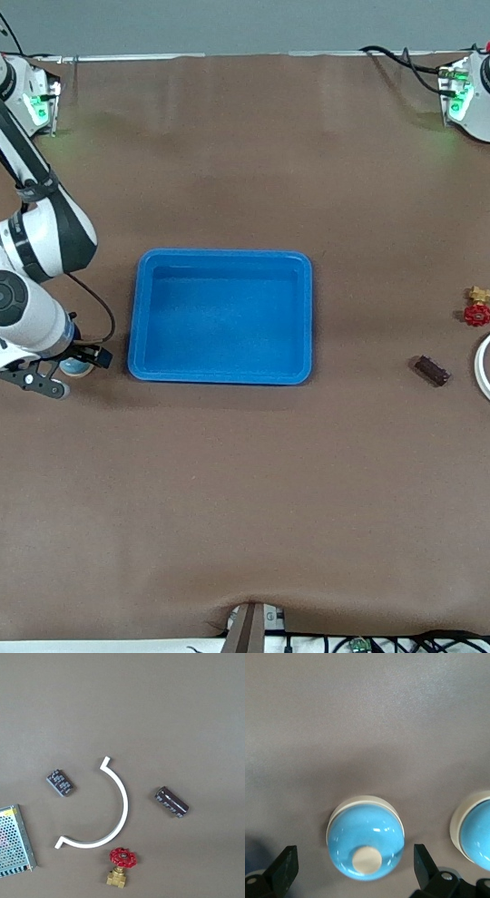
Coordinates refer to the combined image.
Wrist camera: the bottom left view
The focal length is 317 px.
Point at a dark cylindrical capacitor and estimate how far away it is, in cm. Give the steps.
Pixel: (171, 800)
Endpoints: (157, 790), (185, 814)
Size in the image = sqrt((185 - 157)**2 + (814 - 790)**2) = 37 px
Physical size ~ 6.8 cm
Depth = focal length * physical size / size in the image = 317 * 6.8 / 37 = 58.3 cm
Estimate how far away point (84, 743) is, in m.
0.602
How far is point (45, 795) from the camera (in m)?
0.616
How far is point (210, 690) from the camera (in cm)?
58.4
